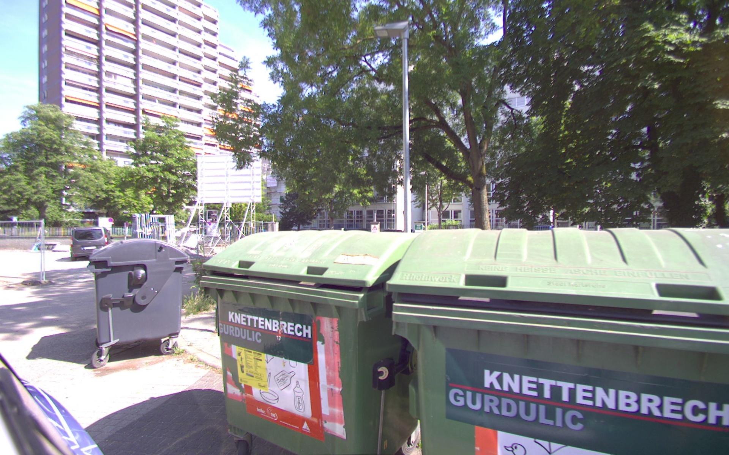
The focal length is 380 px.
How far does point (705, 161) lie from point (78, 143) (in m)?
48.5

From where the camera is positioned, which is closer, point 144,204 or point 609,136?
point 609,136

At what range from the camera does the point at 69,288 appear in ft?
35.7

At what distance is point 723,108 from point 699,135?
1.32m

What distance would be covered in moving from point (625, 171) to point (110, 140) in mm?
80977

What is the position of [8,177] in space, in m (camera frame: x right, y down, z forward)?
(-30.03, -4.09, 32.49)

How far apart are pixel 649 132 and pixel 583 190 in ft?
11.7

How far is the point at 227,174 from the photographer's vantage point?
90.7ft

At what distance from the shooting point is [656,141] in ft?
46.0

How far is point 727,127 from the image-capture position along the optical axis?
1035 cm

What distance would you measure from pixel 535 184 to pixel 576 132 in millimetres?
3263

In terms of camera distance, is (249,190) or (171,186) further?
(171,186)

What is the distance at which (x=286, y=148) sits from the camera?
1059 centimetres

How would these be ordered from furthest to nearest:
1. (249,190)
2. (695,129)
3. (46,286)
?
(249,190) > (46,286) > (695,129)

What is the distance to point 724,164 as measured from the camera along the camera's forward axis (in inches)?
414

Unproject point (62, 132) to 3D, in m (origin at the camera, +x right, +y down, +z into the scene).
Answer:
(-27.55, -8.53, 35.25)

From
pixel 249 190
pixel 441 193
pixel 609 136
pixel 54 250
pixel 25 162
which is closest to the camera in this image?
pixel 609 136

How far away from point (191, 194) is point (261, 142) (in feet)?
85.5

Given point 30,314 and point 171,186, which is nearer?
point 30,314

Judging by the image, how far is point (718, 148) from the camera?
1048 centimetres

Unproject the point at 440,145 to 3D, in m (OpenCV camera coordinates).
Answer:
(3.10, -2.99, 14.42)

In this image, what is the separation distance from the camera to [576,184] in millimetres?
16448

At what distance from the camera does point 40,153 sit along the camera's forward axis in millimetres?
34192
